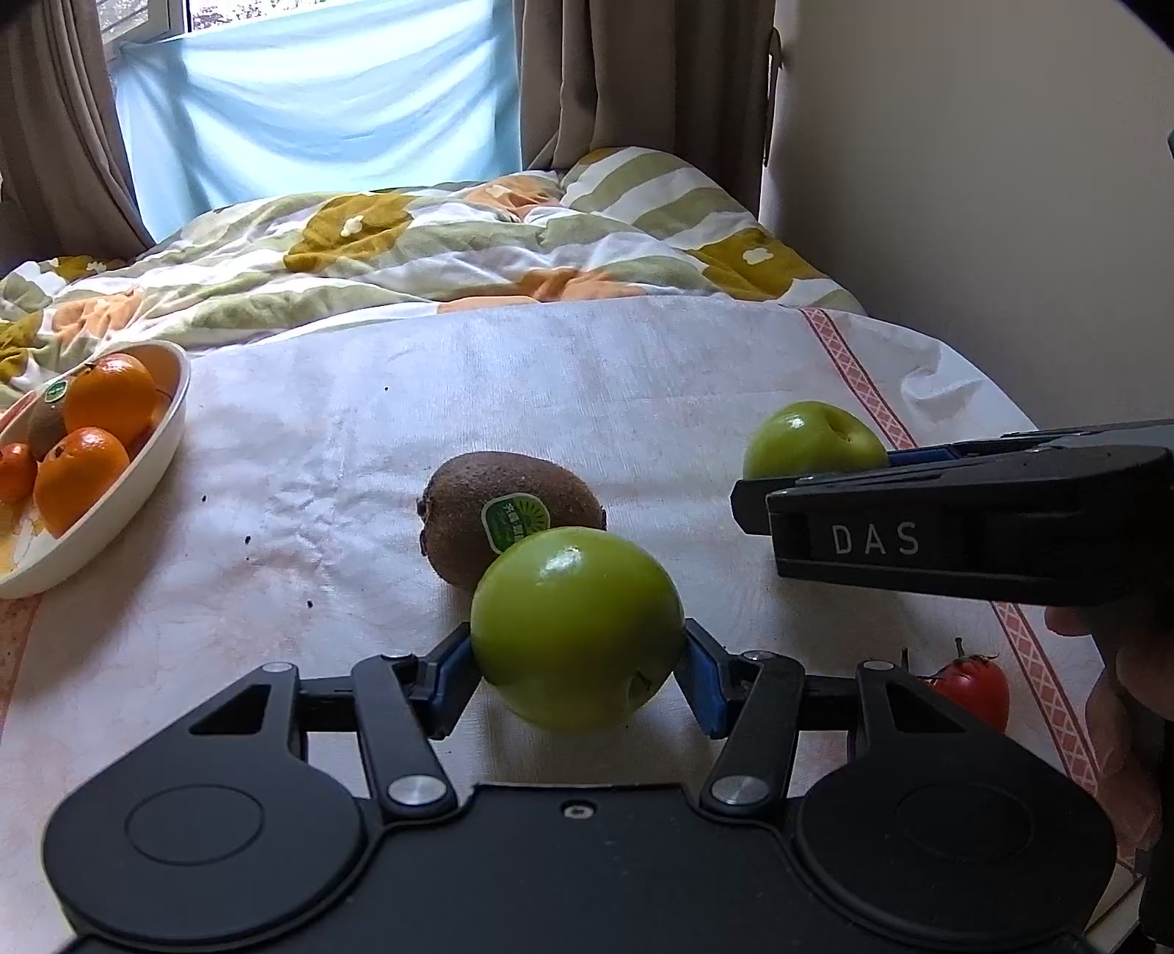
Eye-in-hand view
**Packing a shelf left to right in the order shown in the photo, does the small red tomato located at (973, 687) go in after or before the green apple?**
after

**Pushing it toward the image centre, which direction does the small red tomato located at (973, 687) go: right or left?**
left

**If you counted objects on each side of the photo's vertical midline, which side's count, left or right, would leave out the white oval bowl located at (172, 412)?**
right

**Say the white oval bowl located at (172, 412) is blown leftward. Does it drift toward the middle or the edge of the image?**
the edge

**Is `depth(the brown kiwi) - depth(the green apple)` positive or negative?**
positive

